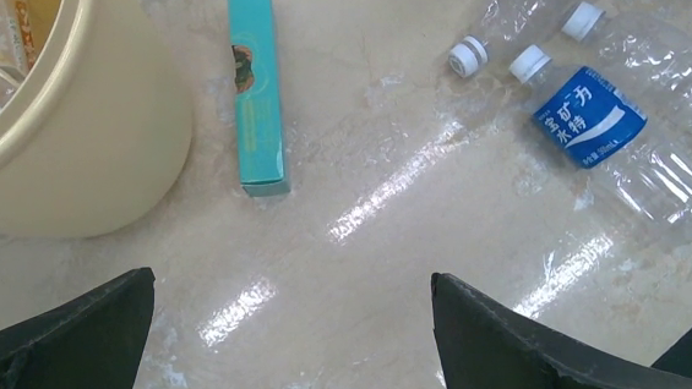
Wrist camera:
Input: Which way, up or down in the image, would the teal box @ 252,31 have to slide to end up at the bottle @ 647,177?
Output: Down
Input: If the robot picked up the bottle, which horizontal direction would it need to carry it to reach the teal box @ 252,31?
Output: Left
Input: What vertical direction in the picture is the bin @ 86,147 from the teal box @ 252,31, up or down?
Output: Down
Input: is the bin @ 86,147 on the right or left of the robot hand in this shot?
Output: Left
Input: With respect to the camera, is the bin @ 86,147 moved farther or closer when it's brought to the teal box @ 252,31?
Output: Farther
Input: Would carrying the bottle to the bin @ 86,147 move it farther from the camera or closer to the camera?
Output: Closer
